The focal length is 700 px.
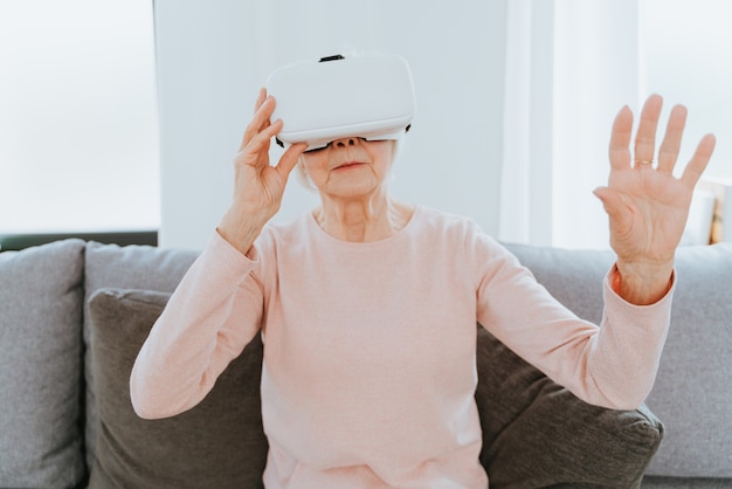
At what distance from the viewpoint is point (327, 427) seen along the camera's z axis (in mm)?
1258

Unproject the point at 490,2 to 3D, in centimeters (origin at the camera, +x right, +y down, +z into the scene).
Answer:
(36, -69, 200)

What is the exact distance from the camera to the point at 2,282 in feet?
5.27

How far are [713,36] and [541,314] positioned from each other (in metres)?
1.39

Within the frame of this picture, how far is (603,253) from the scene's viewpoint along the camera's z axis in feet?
5.40

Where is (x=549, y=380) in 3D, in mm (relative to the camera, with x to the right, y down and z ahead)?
(350, 260, 1334)

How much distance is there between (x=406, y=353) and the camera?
125cm

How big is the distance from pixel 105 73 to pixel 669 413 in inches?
74.6

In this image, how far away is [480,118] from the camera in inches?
81.0

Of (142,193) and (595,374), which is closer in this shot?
(595,374)

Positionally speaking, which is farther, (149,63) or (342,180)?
(149,63)

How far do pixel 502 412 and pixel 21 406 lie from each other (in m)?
1.05

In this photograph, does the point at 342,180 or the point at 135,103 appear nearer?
the point at 342,180

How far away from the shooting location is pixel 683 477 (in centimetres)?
151

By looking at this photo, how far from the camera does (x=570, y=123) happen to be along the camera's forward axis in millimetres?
2023

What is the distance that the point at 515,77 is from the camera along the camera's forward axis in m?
2.01

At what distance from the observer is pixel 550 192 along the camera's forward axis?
2033mm

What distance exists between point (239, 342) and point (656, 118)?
783 millimetres

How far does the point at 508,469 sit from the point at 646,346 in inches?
17.3

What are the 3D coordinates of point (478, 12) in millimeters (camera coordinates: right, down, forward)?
(325, -668, 2010)

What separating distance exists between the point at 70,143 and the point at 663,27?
1.90 metres
